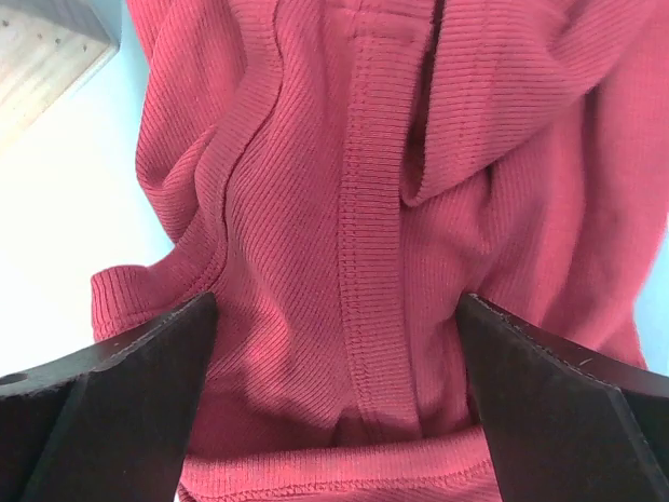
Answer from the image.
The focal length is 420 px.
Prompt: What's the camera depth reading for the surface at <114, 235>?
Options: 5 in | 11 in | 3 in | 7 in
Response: 7 in

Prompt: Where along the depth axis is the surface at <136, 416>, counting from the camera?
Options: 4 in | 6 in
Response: 4 in

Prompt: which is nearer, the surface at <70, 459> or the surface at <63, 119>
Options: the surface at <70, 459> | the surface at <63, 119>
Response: the surface at <70, 459>

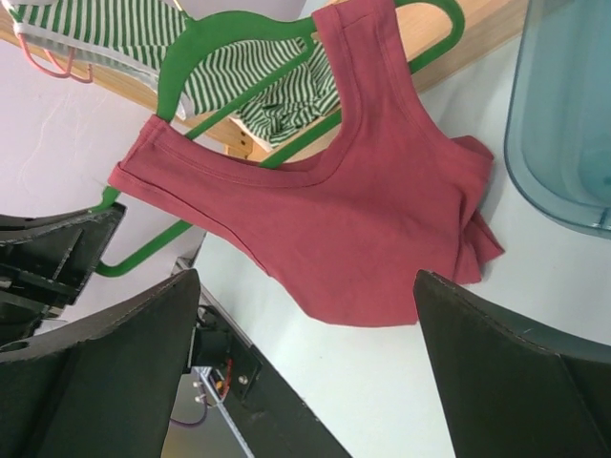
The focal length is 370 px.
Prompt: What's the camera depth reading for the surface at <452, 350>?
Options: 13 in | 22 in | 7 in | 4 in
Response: 4 in

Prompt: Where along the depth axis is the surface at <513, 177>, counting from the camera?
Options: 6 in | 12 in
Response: 12 in

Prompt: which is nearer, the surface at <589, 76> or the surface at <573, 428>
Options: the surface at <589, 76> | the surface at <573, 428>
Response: the surface at <573, 428>

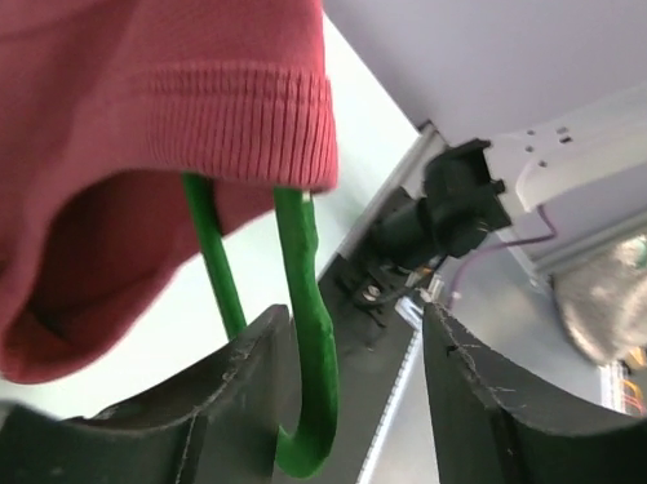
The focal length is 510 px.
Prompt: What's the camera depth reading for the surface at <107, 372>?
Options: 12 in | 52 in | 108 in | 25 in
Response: 12 in

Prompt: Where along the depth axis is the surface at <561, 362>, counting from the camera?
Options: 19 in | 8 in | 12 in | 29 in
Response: 29 in

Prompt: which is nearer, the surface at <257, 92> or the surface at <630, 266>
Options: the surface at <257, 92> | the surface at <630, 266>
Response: the surface at <257, 92>

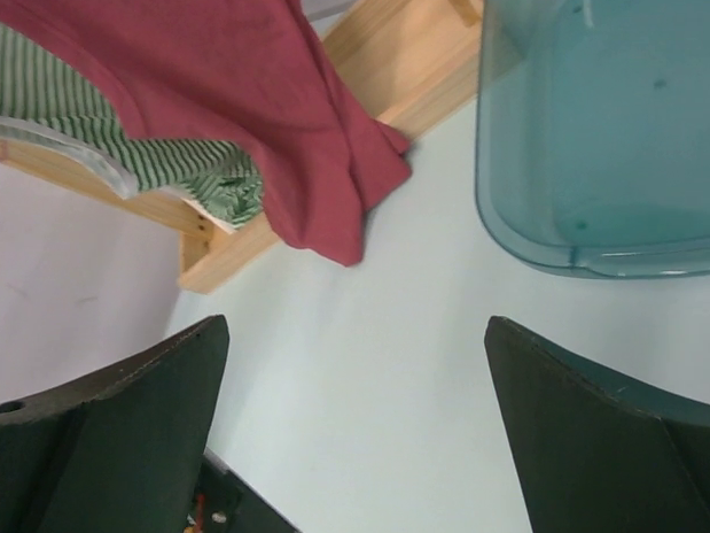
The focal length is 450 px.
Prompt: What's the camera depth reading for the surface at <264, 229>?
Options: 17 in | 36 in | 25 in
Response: 25 in

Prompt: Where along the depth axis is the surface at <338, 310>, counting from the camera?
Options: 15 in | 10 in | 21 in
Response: 21 in

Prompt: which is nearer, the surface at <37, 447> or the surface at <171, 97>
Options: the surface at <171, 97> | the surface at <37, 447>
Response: the surface at <37, 447>

